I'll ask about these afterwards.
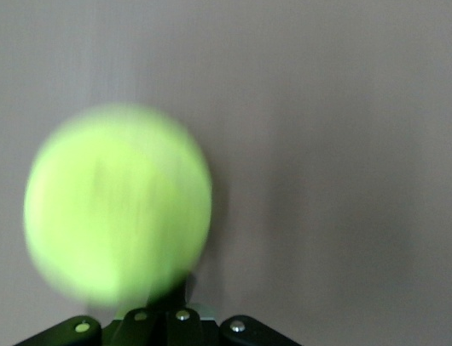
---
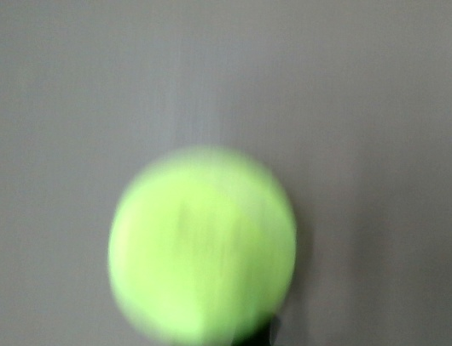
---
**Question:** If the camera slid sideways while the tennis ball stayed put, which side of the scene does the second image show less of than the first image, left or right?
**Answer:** right

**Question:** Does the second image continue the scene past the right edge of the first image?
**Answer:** no

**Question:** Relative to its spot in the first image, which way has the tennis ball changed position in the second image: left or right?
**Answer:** right

